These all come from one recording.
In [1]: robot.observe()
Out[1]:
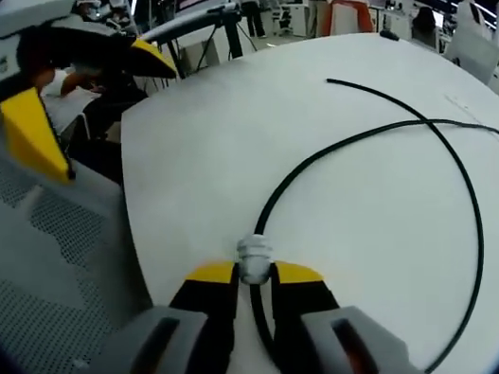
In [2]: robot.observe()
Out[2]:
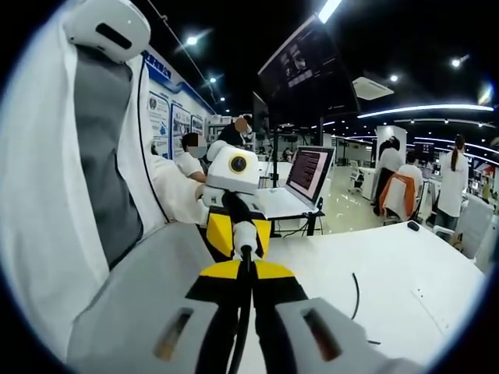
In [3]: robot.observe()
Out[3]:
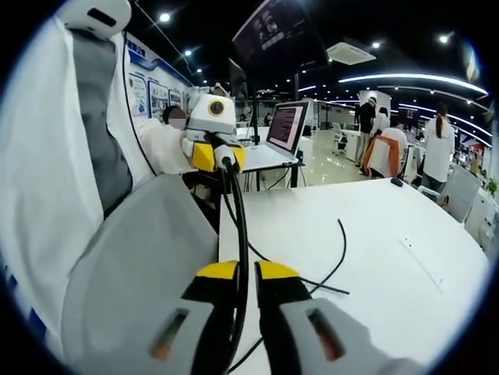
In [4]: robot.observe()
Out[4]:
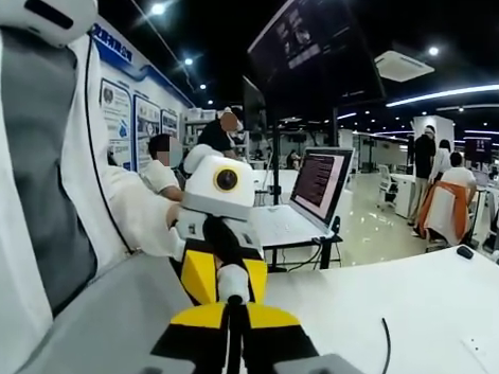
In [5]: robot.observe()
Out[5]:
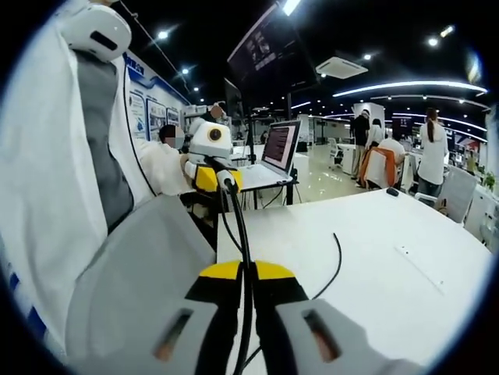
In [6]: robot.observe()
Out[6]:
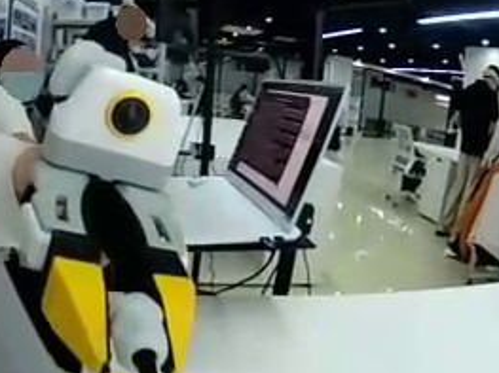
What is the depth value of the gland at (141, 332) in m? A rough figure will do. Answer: 0.13 metres
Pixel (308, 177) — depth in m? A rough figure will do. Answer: 0.62 metres
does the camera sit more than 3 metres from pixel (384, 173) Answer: yes
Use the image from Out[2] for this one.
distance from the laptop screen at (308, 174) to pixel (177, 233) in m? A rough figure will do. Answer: 0.57 metres
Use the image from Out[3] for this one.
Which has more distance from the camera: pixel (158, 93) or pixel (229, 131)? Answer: pixel (158, 93)
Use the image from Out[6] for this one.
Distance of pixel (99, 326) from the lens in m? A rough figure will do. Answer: 0.13 metres
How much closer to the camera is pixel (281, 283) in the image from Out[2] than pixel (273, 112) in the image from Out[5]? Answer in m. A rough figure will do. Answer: 4.19 metres
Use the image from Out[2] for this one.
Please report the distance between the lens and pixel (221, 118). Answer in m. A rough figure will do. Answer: 4.35 metres
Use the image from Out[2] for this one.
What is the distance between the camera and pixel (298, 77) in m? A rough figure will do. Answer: 0.52 metres
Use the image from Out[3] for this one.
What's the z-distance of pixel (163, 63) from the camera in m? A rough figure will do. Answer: 2.16 metres
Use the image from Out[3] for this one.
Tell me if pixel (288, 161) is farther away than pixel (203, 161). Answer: yes
